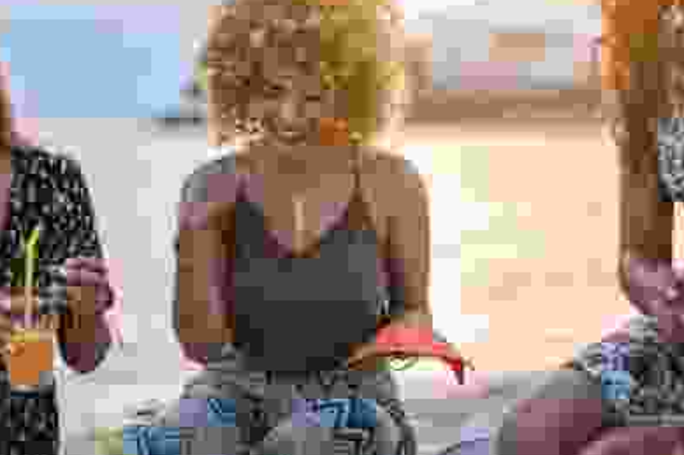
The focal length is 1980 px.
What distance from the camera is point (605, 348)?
367cm

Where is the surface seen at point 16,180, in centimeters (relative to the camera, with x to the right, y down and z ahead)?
(-59, -9, 357)

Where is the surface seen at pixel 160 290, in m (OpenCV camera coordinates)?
(-0.87, 0.30, 9.45)

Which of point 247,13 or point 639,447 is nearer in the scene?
point 639,447

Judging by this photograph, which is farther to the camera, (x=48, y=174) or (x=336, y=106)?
(x=336, y=106)

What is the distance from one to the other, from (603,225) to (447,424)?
7.02 m

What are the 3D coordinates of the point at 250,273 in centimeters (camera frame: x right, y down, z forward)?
(-19, 10, 411)

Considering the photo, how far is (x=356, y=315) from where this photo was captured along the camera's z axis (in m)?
4.11

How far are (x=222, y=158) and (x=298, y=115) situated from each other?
19 cm

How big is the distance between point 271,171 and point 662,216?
86 centimetres

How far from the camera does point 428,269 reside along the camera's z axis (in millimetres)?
4222

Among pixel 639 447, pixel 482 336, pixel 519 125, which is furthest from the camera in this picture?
pixel 519 125

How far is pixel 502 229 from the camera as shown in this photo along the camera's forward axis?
11.7m

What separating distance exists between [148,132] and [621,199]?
34.0 meters

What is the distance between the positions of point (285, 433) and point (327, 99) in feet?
2.37

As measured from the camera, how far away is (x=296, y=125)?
13.7ft

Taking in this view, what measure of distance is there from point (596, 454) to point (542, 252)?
7.00 m

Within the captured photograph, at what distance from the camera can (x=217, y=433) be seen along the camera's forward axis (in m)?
4.02

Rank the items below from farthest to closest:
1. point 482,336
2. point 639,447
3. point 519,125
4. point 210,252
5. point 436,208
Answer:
point 519,125 → point 436,208 → point 482,336 → point 210,252 → point 639,447

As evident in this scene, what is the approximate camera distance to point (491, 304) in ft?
27.2

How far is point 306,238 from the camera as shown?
4.11 meters

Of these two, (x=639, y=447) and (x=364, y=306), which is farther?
(x=364, y=306)

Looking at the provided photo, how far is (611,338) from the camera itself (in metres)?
3.71
